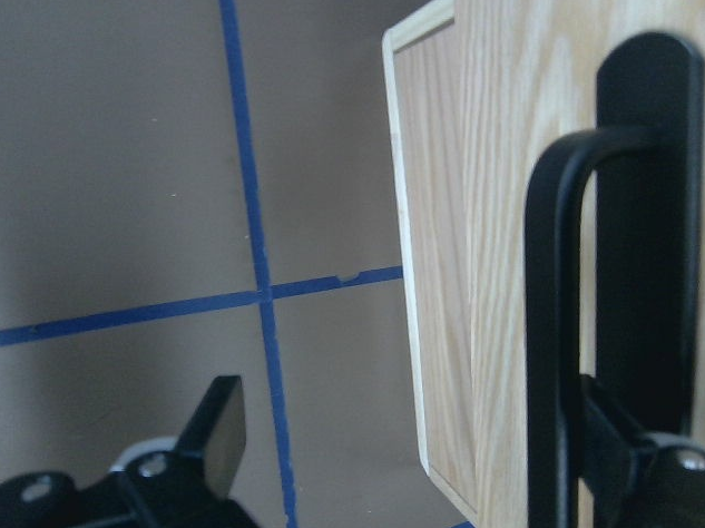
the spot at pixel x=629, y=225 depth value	14.1 cm
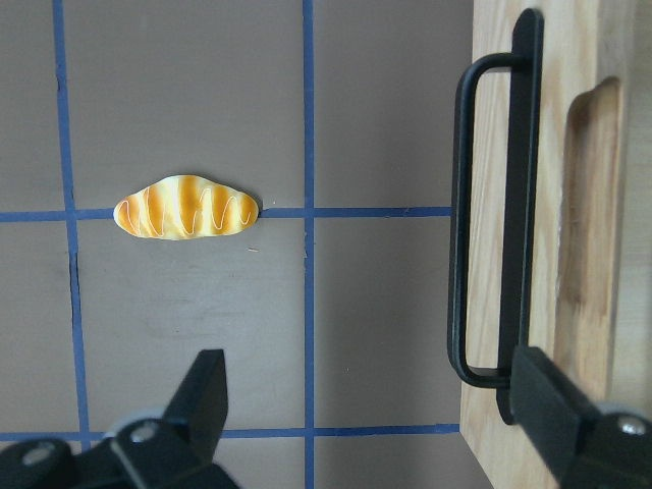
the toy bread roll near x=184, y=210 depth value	47.5 cm
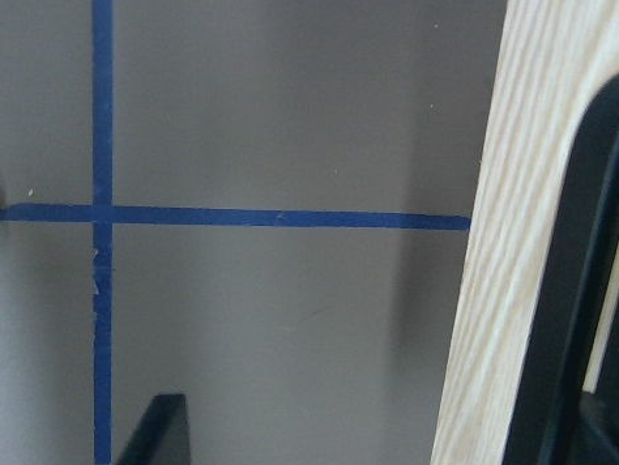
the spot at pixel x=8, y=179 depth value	34.2 cm
